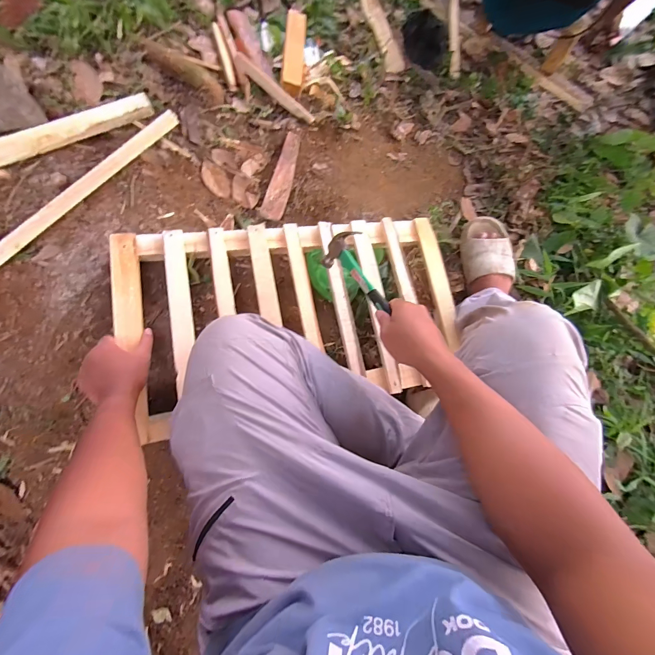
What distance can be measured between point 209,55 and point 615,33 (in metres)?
1.520

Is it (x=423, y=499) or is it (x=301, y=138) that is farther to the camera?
(x=301, y=138)

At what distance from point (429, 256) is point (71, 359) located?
2.559 feet

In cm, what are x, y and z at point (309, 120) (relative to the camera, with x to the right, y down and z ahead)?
(-5.4, -60.6, 99.0)

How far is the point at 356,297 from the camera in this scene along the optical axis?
0.787 m

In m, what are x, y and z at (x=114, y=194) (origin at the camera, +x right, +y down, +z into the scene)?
(-0.437, -0.273, 0.693)

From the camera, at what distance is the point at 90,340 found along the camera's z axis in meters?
0.644

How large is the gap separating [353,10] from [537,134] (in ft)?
2.729

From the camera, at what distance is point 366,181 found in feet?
3.254

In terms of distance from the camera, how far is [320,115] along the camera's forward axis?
40.22 inches

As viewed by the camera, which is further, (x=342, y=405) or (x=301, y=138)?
(x=301, y=138)

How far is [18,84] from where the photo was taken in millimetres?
626

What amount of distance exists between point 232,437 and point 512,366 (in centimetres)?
36.3

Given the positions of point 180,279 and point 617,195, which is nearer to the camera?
point 180,279

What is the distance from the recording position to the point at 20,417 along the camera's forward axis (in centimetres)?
64.1

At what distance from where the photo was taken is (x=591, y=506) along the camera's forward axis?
11.69 inches

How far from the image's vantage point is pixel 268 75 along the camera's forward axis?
1.001m

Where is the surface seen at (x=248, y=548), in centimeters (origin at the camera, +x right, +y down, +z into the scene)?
(-9.1, 25.5, 39.1)

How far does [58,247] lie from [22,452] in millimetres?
406

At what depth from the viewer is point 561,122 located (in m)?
1.257

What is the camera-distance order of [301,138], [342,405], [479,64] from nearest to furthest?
[342,405] < [301,138] < [479,64]

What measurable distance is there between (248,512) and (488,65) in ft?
5.484

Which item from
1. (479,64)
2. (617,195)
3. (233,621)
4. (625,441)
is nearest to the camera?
(233,621)
